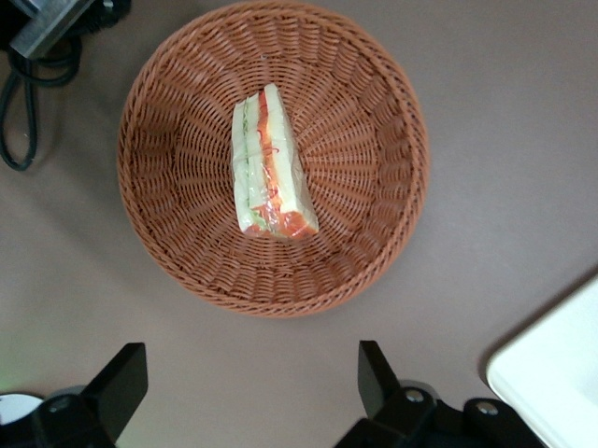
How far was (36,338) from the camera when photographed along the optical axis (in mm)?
457

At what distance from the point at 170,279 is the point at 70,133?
198mm

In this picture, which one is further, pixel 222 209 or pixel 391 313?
pixel 391 313

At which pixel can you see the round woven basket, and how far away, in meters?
(374, 233), 0.364 meters

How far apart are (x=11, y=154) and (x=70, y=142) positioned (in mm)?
73

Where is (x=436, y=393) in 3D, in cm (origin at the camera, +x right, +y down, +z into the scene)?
(16.3, 19.9, 43.5)

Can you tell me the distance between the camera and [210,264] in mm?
388

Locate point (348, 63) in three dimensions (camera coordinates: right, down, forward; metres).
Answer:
(0.044, -0.153, 0.332)

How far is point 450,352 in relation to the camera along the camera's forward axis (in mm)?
423

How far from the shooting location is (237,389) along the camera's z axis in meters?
0.45

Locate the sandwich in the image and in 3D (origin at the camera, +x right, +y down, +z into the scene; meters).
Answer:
[271,168], at (-0.024, -0.048, 0.290)

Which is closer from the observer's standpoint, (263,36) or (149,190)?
(263,36)

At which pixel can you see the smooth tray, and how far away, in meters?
[551, 373], 0.417 meters

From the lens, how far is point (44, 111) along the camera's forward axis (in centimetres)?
39.7

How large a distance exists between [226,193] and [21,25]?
0.769 feet

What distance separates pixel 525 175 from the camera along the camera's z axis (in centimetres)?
37.7

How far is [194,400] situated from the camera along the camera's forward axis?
1.511ft

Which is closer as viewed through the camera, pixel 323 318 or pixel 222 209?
pixel 222 209

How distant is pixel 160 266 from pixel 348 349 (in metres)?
0.23

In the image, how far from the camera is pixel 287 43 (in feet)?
1.12
